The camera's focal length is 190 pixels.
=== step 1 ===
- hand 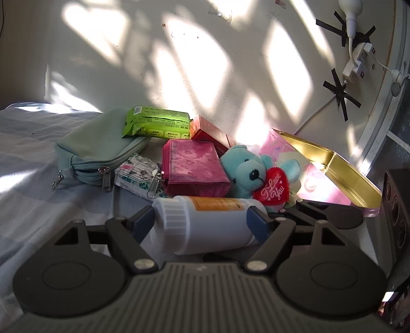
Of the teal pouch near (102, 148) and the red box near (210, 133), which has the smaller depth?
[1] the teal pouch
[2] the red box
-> 1
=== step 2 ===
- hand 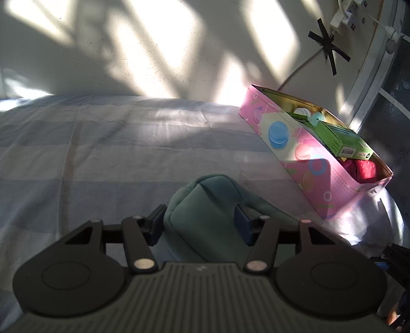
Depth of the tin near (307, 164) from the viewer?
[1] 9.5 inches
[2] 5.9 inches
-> 1
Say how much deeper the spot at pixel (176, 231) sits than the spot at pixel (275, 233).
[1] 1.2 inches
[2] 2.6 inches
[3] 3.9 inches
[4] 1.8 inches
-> 4
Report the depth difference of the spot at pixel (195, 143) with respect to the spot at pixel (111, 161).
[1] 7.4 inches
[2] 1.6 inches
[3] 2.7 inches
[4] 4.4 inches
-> 3
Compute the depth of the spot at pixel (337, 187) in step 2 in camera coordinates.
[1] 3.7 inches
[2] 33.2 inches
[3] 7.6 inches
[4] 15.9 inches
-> 3
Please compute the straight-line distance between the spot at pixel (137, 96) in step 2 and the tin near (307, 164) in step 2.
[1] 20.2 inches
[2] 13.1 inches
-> 2
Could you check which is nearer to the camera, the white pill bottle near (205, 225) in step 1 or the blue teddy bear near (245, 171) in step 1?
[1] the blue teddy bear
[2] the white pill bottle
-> 2
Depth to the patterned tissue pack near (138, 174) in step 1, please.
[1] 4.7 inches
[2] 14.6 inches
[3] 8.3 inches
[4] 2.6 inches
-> 3
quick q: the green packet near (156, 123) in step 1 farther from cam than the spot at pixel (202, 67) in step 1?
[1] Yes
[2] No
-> 2
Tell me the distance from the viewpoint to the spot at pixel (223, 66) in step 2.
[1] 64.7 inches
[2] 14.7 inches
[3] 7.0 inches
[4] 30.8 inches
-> 2
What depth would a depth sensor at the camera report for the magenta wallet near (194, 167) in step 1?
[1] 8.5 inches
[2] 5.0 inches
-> 1
